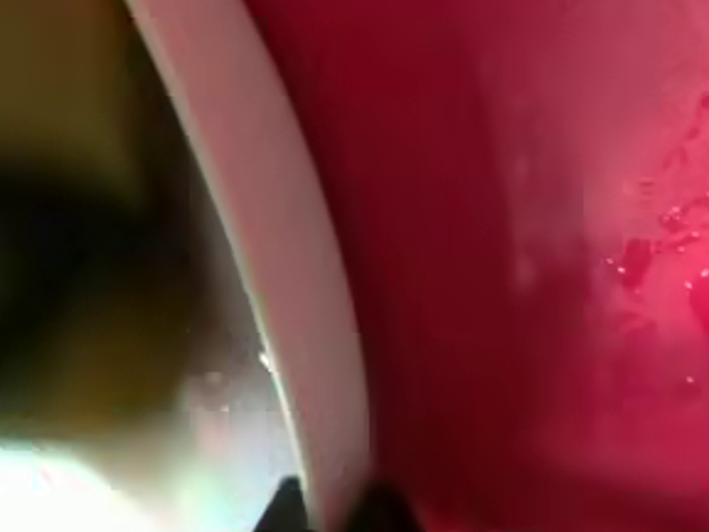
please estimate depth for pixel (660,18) around 60 mm
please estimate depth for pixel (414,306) around 87 mm
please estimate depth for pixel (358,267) around 91 mm
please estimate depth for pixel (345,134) around 86 mm
